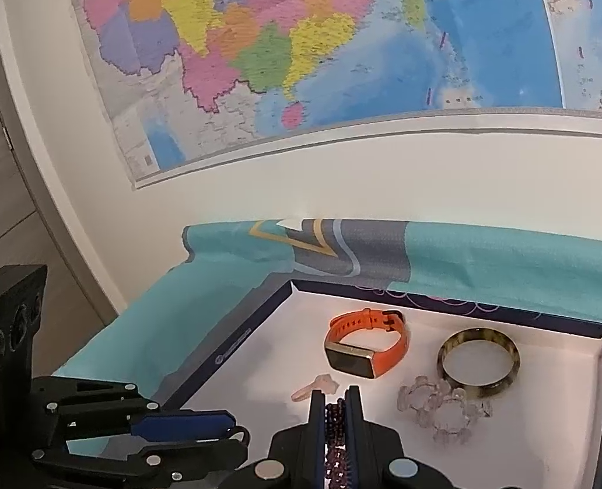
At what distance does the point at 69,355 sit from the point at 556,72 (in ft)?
5.428

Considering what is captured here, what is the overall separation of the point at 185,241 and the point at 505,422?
589 millimetres

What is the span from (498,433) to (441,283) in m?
0.187

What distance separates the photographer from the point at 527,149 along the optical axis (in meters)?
0.250

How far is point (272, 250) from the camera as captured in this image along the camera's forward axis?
501 millimetres

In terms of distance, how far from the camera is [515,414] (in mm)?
176

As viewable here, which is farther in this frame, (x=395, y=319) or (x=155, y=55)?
(x=155, y=55)

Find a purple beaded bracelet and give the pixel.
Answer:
[337,449]

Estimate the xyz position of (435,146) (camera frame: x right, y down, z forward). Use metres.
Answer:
(0.121, -0.094, 0.307)

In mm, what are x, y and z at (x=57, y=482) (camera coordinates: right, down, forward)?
(-108, 92, 100)

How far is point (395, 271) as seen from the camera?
38.0 cm

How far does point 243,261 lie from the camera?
544 millimetres

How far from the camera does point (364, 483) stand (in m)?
0.068

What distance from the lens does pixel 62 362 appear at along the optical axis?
1.197m

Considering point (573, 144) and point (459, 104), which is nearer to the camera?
point (573, 144)

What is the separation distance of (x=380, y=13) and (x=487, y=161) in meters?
0.165

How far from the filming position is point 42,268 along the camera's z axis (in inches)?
6.21

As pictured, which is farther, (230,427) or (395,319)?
(395,319)
